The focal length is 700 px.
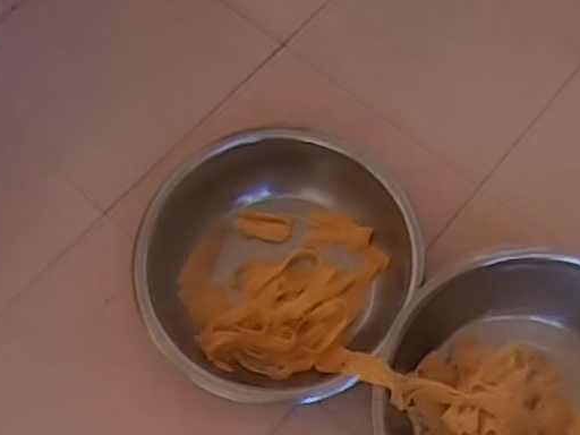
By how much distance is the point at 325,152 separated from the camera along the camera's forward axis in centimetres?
144.9

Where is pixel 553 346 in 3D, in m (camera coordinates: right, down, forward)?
(0.519, 0.253, 1.351)

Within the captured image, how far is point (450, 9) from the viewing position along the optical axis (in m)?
1.943

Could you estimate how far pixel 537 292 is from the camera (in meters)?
1.360

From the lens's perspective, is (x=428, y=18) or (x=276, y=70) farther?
(x=428, y=18)

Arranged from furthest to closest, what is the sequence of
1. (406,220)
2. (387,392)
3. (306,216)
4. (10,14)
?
(10,14)
(306,216)
(406,220)
(387,392)

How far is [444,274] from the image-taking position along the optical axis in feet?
4.133

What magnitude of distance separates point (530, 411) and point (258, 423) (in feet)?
1.671

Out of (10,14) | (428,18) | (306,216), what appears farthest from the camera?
(428,18)

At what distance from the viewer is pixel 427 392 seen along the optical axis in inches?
47.97

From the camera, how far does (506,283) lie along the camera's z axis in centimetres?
138.1

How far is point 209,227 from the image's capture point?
4.732 feet

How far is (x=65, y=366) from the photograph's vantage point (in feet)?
4.724

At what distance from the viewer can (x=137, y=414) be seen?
1395 millimetres

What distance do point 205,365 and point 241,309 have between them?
0.423ft

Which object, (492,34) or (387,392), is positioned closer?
(387,392)

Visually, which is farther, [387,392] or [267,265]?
[267,265]

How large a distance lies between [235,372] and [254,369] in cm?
3.8

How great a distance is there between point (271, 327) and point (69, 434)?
0.459m

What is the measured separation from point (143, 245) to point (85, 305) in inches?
9.48

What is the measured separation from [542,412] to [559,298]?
0.756ft

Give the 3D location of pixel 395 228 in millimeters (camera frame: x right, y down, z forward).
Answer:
(209, 21, 1364)

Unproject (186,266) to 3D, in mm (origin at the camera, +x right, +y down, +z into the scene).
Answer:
(-210, 100, 1421)
